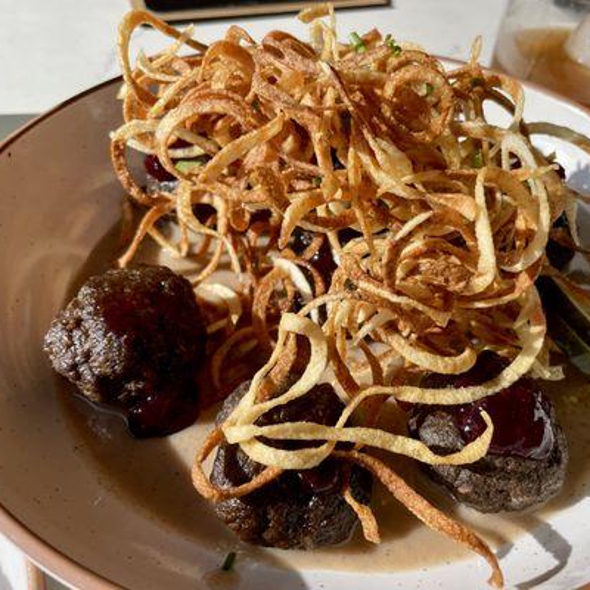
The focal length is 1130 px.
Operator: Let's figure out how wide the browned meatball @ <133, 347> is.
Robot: It measures about 4.8 cm.
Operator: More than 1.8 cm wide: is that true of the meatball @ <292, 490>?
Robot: yes
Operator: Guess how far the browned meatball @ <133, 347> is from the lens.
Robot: Looks like 31.1 cm.
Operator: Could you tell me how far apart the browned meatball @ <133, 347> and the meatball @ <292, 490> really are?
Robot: 6.2 cm or so.
